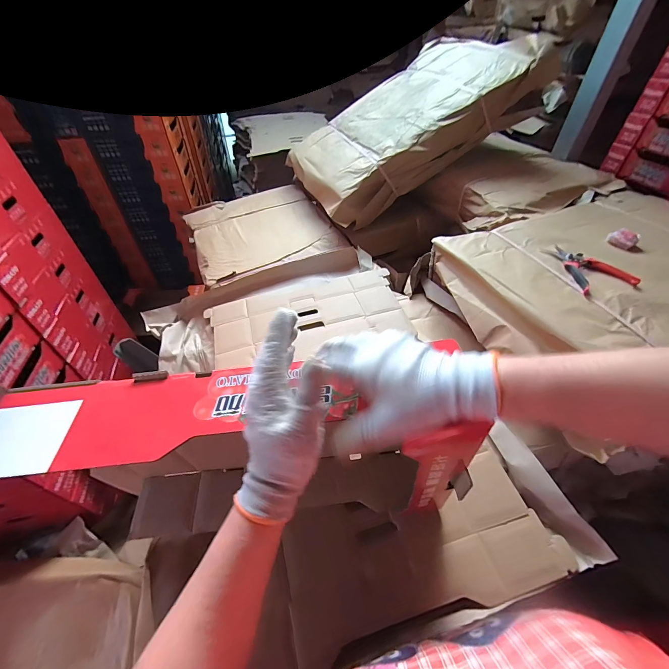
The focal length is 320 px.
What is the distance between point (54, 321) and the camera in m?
0.870

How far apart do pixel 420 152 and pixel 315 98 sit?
1745 mm

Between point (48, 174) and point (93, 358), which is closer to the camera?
point (93, 358)

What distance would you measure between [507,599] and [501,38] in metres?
2.146

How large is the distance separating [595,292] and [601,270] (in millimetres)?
77

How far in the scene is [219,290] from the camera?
0.912 meters

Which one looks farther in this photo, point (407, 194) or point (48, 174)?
point (48, 174)

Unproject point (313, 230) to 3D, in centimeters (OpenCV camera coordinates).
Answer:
(-7.4, -36.0, 109.5)

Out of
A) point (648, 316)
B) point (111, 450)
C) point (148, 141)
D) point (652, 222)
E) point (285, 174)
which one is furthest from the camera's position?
point (285, 174)

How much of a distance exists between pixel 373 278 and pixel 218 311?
0.437 metres

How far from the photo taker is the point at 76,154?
1.223m

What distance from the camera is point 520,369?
23.2cm

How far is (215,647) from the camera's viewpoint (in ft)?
0.664

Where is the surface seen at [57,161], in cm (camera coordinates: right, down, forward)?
(-106.4, -66.5, 121.5)

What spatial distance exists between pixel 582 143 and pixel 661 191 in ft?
1.042

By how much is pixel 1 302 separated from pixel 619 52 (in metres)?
1.746

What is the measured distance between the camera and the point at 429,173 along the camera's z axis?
41.71 inches

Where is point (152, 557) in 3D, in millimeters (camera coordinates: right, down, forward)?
(-284, 347, 494)

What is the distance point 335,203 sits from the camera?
1.023 metres

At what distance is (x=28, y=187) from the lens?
0.869 meters

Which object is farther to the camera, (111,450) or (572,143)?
(572,143)

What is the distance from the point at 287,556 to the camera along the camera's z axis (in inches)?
18.45

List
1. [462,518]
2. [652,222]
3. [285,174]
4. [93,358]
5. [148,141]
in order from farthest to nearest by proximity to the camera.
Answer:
[285,174] → [148,141] → [93,358] → [652,222] → [462,518]
